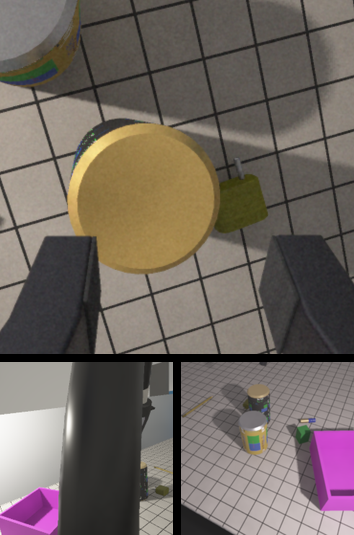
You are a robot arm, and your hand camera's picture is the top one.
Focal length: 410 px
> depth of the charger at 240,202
29 cm
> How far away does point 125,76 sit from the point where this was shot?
28 cm
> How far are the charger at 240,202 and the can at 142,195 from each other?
13 cm
